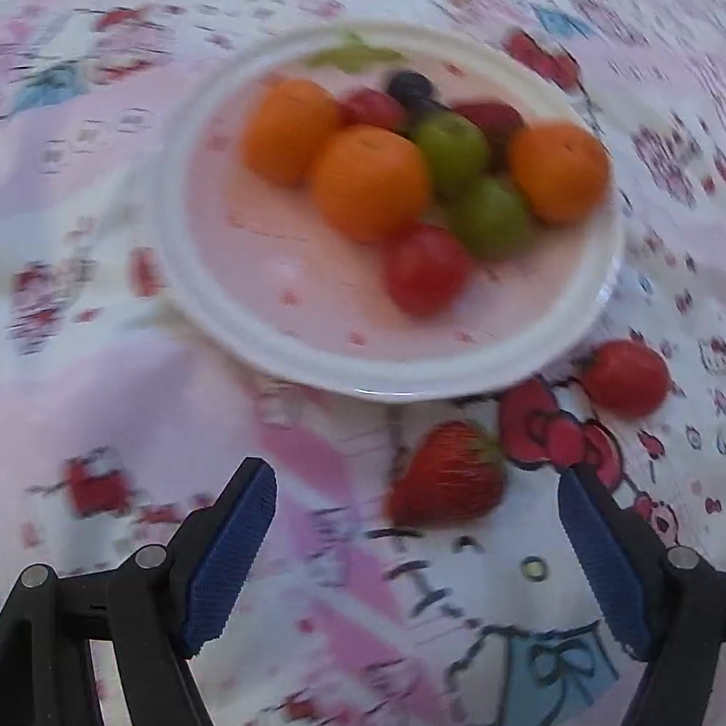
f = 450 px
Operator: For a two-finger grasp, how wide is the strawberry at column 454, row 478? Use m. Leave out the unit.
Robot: 0.031
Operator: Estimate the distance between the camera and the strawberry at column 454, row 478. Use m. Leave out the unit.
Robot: 0.127
